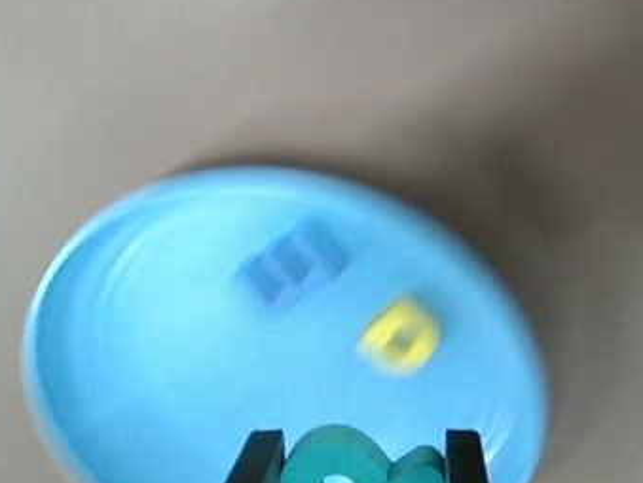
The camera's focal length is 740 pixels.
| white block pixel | Not in view |
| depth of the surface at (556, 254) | 25.9 cm |
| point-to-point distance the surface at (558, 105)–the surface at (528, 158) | 2.1 cm |
